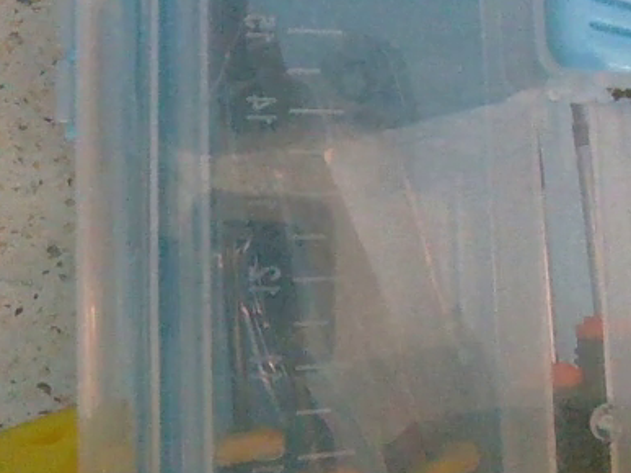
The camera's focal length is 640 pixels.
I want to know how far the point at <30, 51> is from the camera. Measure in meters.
Around 0.184 m.
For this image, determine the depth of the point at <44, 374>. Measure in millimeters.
About 181 mm.
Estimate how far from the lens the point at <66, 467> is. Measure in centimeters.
Its depth is about 8.0 cm.
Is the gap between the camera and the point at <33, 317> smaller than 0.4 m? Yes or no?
yes
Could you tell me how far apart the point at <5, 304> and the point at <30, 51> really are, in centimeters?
~7.1 cm
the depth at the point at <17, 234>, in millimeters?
Roughly 181 mm.
